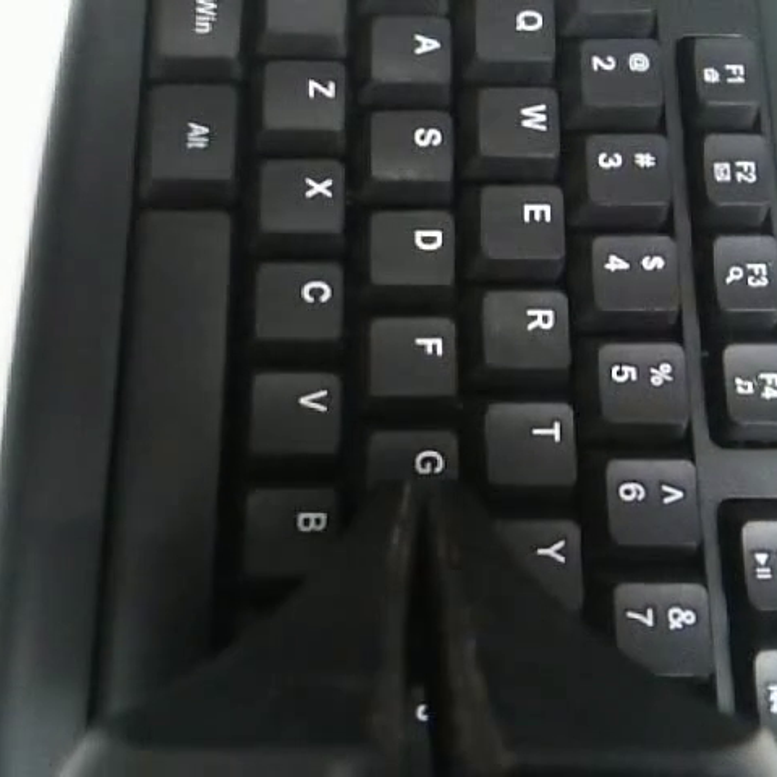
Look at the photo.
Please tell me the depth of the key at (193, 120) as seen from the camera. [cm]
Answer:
14.1
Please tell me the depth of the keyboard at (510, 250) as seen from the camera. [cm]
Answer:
13.5
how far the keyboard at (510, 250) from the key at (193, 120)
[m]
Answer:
0.060
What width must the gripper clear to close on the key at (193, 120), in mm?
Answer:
16
